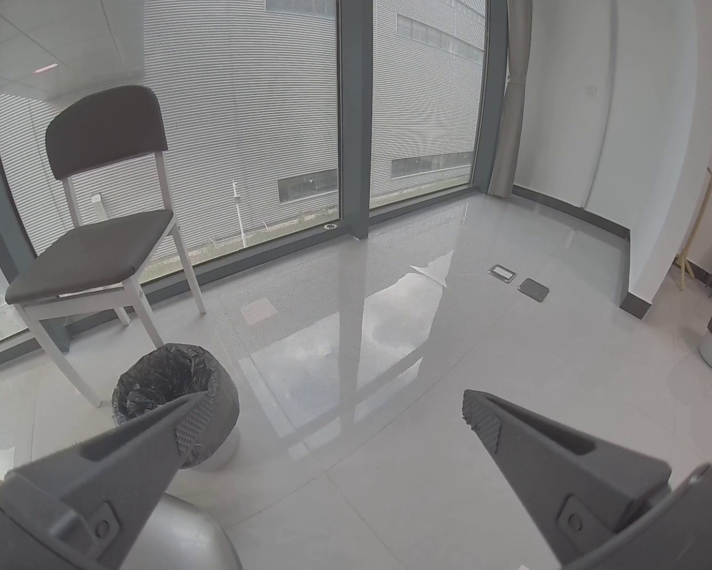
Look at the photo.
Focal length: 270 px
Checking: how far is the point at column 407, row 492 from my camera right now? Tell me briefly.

From the lens, the point at column 407, row 492 is about 51.4 cm away.

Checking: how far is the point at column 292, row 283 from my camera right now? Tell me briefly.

From the lens, the point at column 292, row 283 is about 105.0 cm away.

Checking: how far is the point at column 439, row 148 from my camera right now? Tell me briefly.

From the lens, the point at column 439, row 148 is about 171.0 cm away.

